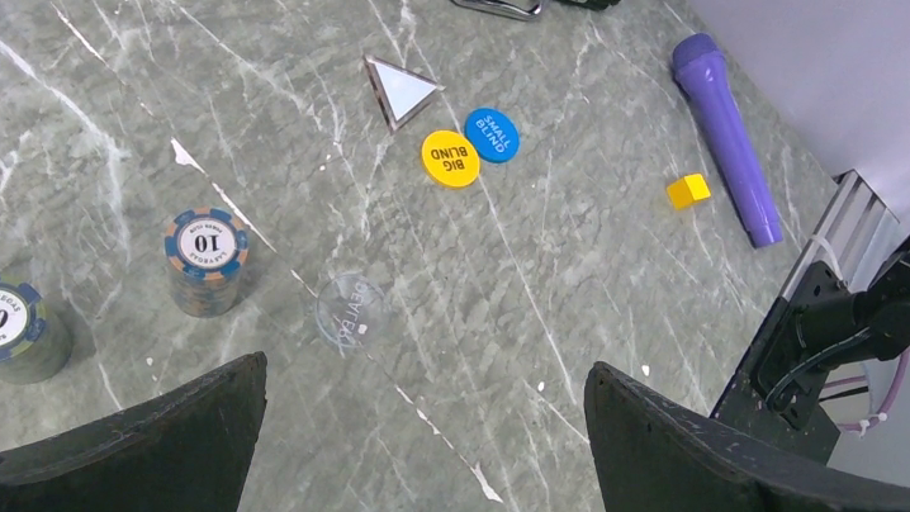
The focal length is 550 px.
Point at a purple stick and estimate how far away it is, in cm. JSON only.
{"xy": [728, 131], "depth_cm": 56.1}
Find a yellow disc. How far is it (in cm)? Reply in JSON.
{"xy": [450, 160], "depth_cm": 43.6}
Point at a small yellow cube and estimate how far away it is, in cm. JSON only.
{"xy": [688, 190], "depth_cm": 51.7}
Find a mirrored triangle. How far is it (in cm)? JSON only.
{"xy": [402, 90], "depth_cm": 43.5}
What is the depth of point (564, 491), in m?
0.397
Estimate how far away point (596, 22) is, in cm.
57.1
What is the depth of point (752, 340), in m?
0.528
